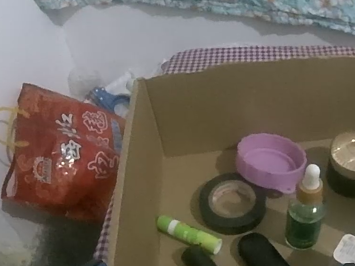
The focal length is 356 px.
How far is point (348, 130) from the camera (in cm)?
38.7
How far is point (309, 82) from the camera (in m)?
0.34
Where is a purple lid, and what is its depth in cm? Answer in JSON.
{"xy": [272, 162], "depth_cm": 37.6}
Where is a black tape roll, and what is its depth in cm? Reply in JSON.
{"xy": [232, 204], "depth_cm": 36.3}
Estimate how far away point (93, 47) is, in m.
1.02
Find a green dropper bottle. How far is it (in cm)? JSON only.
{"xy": [305, 215], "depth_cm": 28.3}
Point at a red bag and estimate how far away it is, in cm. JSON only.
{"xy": [61, 153], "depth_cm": 70.6}
